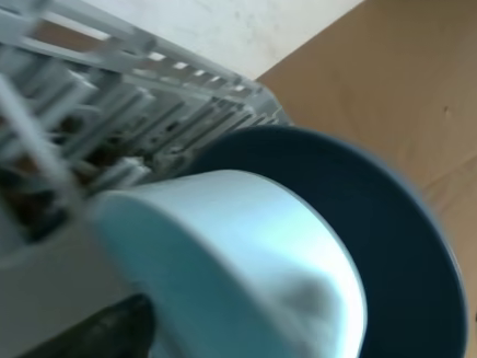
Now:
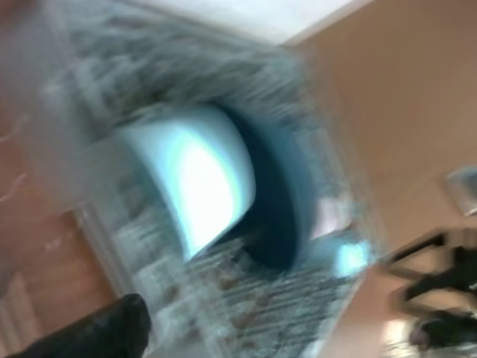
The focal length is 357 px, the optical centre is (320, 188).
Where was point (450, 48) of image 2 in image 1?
[413, 79]
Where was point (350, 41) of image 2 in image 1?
[303, 87]
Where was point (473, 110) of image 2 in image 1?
[451, 138]
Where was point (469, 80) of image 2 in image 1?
[441, 108]
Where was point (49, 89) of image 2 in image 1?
out of view
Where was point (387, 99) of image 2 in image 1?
[357, 142]
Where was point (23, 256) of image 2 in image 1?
out of view
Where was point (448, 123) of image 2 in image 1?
[427, 156]
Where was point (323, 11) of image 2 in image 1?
[269, 58]
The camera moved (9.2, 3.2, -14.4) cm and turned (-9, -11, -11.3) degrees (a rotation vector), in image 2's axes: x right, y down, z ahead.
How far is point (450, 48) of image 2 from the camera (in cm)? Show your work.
In image 1: (413, 79)
Lens distortion: small
Corrected for the turn = (413, 79) rotated by (9, 11, 11.3) degrees = (529, 34)
Shift in x = 529 - 450 = 79 px
Pixels from centre = 529 - 320 = 209 px
Depth = (focal length * move right - pixels from centre * move ahead) / shift = (357 * 9.2 - 209 * (-14.4)) / 79 = (3284.4 - (-3009.6)) / 79 = 6294 / 79 = 79.7 cm
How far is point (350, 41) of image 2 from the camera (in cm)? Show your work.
In image 1: (303, 87)
Lens distortion: small
Corrected for the turn = (303, 87) rotated by (9, 11, 11.3) degrees = (400, 27)
Shift in x = 400 - 350 = 50 px
Pixels from centre = 400 - 320 = 80 px
Depth = (focal length * move right - pixels from centre * move ahead) / shift = (357 * 9.2 - 80 * (-14.4)) / 50 = (3284.4 - (-1152)) / 50 = 4436.4 / 50 = 88.7 cm
